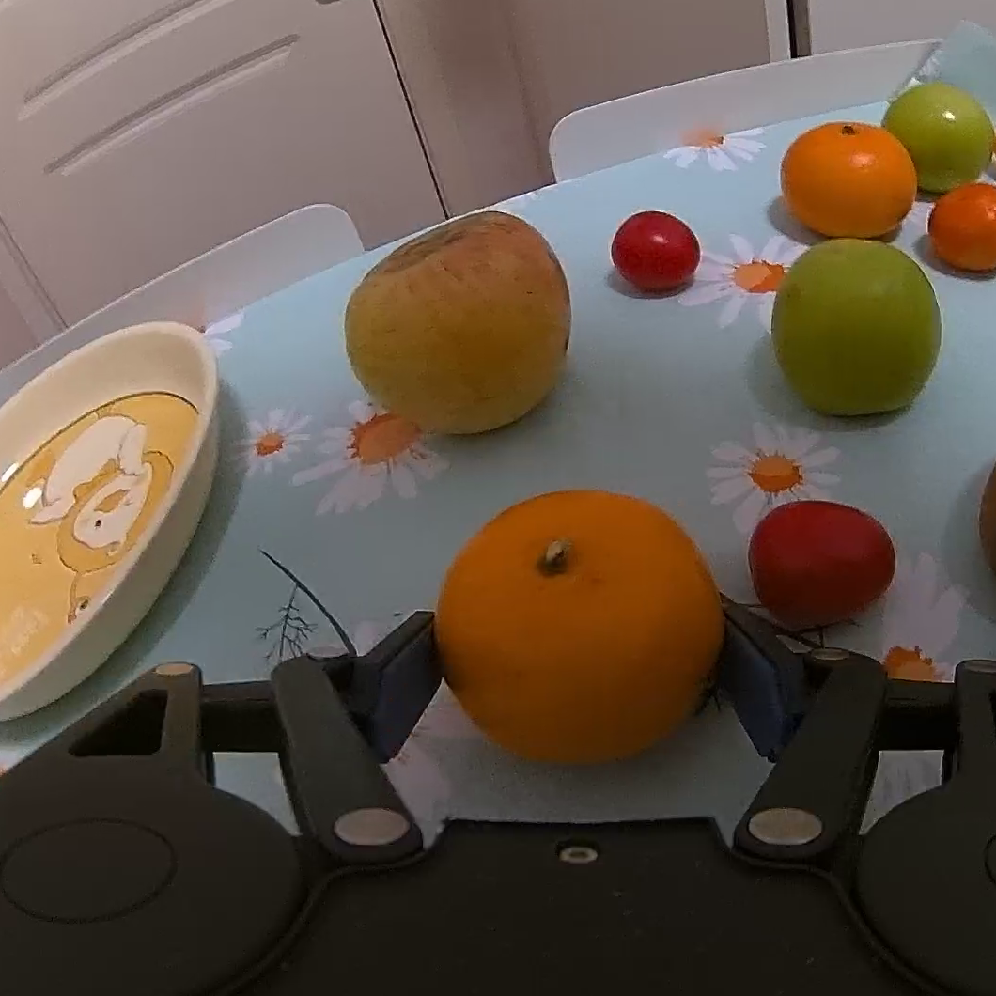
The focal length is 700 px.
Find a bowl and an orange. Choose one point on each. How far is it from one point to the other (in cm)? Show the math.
Bowl: at (58, 525), depth ≈ 24.2 cm
Orange: at (580, 618), depth ≈ 12.1 cm
Gap in the image plane ≈ 22.6 cm
Depth gap = 24.2 - 12.1 = 12.1 cm
Total distance = √(gap in the image plane² + depth gap²) = √(22.6² + 12.1²) = 25.6 cm
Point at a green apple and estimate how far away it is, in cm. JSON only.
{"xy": [857, 325], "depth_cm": 18.2}
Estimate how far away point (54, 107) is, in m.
0.804
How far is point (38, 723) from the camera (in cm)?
18.3
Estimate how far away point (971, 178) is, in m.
0.272
